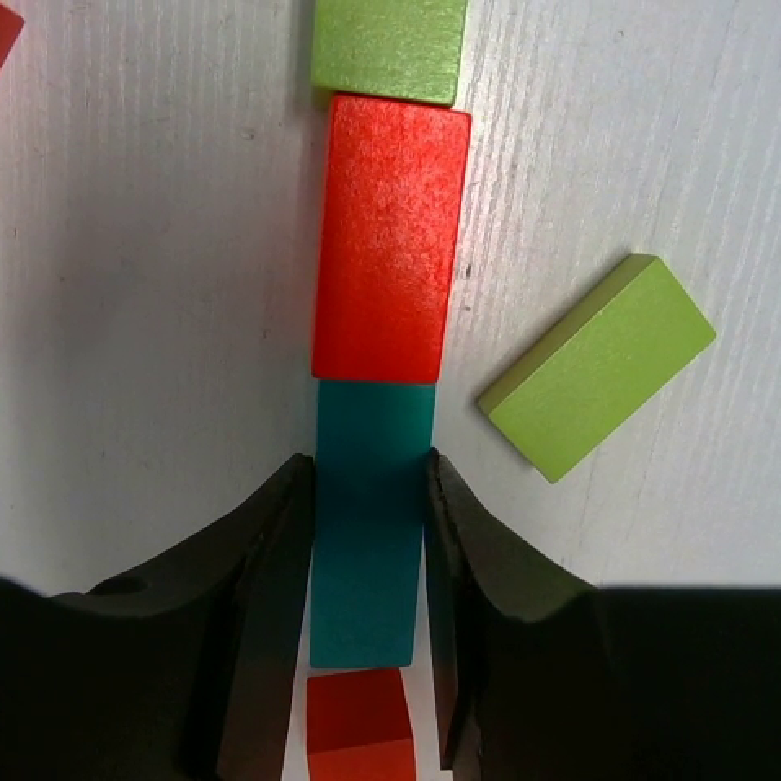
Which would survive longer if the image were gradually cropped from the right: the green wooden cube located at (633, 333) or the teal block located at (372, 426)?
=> the teal block
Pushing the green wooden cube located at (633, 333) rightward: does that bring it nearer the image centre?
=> no
